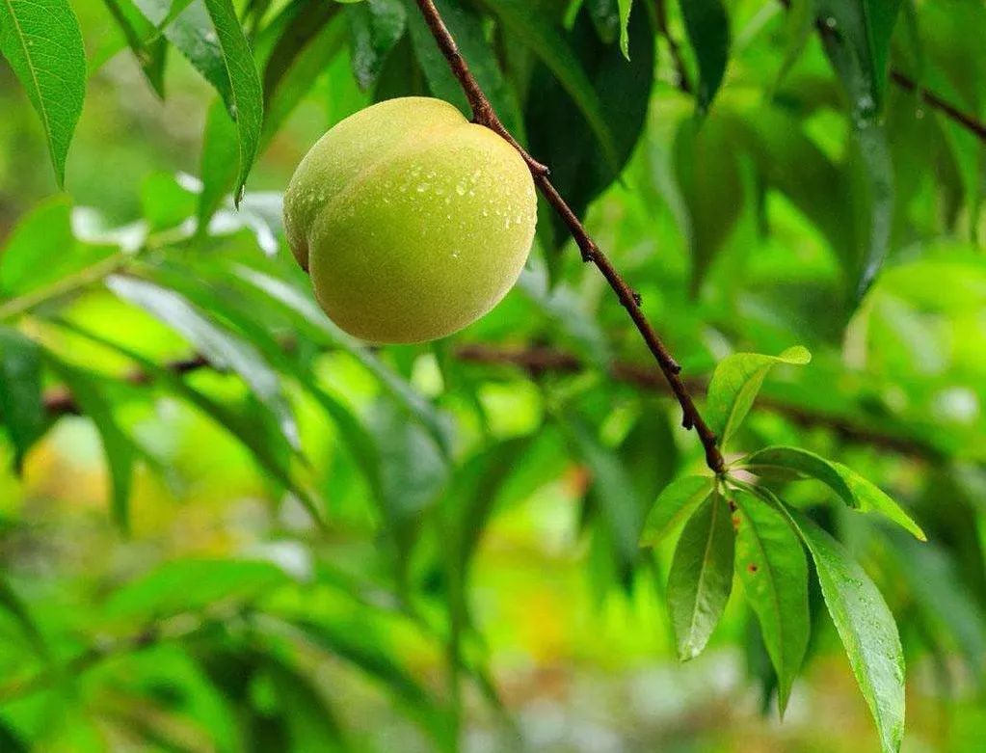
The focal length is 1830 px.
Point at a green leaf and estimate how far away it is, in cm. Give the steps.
Position in the image: (224, 419)
Endpoints: (60, 321), (320, 504)
Span in the image = sqrt((320 - 60)^2 + (504 - 321)^2) = 318 px
Real span: about 10.4 cm
Depth = focal length * real span / span in the image = 1830 * 10.4 / 318 = 59.8 cm
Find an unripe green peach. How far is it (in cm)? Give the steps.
Position in the image: (411, 221)
Endpoints: (298, 260), (528, 175)
Span in the image = sqrt((528 - 298)^2 + (260 - 175)^2) = 245 px
Real span: about 5.4 cm
Depth = focal length * real span / span in the image = 1830 * 5.4 / 245 = 40.3 cm
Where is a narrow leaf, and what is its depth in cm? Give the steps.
Position in the image: (775, 585)
Endpoints: (758, 498), (783, 713)
Span in the image = sqrt((783 - 758)^2 + (713 - 498)^2) = 216 px
Real span: about 5.1 cm
Depth = focal length * real span / span in the image = 1830 * 5.1 / 216 = 43.2 cm
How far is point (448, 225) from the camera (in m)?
0.398
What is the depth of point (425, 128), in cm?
40.6
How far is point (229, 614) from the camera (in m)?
0.728
